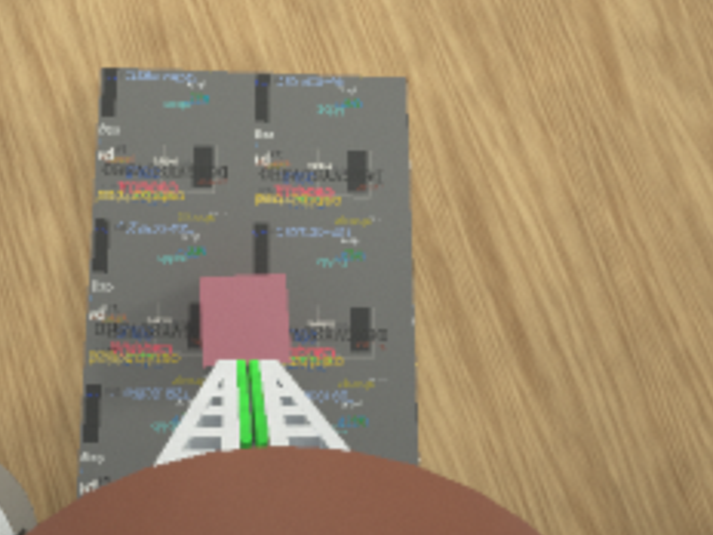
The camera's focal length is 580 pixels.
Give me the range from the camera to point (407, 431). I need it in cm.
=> 27.0 cm
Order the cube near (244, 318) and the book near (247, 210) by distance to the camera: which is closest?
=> The cube
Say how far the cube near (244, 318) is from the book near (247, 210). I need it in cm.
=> 5.8 cm
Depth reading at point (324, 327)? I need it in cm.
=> 26.4 cm
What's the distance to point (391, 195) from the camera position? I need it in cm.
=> 27.6 cm
